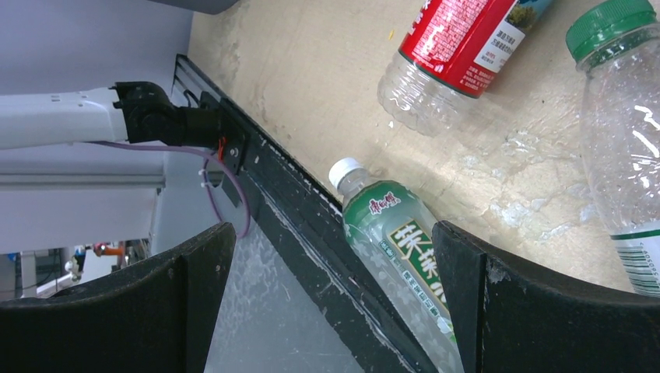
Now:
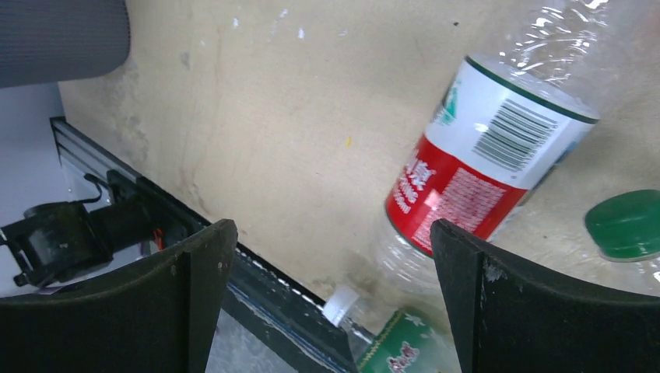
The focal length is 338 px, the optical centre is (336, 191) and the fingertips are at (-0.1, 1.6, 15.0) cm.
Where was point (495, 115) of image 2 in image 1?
out of view
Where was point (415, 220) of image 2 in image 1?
[417, 37]
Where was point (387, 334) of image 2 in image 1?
[376, 186]
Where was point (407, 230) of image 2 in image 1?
[409, 49]
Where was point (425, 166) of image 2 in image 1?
out of view
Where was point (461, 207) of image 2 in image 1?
[454, 12]
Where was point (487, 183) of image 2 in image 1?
out of view
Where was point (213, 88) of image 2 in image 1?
[300, 5]
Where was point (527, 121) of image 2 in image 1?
out of view
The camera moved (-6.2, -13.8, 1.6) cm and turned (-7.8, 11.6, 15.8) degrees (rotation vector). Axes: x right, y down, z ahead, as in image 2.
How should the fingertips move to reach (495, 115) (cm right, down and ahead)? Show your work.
Match in image 1: out of view, so can't triangulate
Depth ≈ 13.5 cm
Right of the camera = (x − centre x) × depth ÷ focal length = (495 − 336) × 13.5 ÷ 338 = 6.4 cm
Down from the camera = (y − centre y) × depth ÷ focal length = (115 − 191) × 13.5 ÷ 338 = -3.0 cm
Offset = (right, down, depth) − fingertips = (6.4, -3.0, 13.5) − (-0.1, 1.6, 15.0) = (6.5, -4.6, -1.5) cm
Between the fingers? no
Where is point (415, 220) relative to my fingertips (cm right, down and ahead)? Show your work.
Match in image 1: (417, 37)
Lens distortion: small
With the camera's turn undone = (417, 37) rotated by (7.8, -11.6, -15.8) degrees = (297, -27)
Parallax in y = -27 − 220 = -247 px
Pixels from centre = -27 − 191 = -218 px
Depth = (focal length × move down − pixels from centre × move ahead) ÷ parallax = (338 × (-13.8) − (-218) × 1.6) ÷ (-247) = (-4664.4 − (-348.8)) ÷ (-247) = -4315.6 ÷ (-247) = 17.5 cm
Right of the camera = (x − centre x) × depth ÷ focal length = (415 − 336) × 17.5 ÷ 338 = 4.1 cm
Down from the camera = (y − centre y) × depth ÷ focal length = (220 − 191) × 17.5 ÷ 338 = 1.5 cm
Offset = (right, down, depth) − fingertips = (4.1, 1.5, 17.5) − (-0.1, 1.6, 15.0) = (4.2, -0.1, 2.5) cm
Between the fingers? no
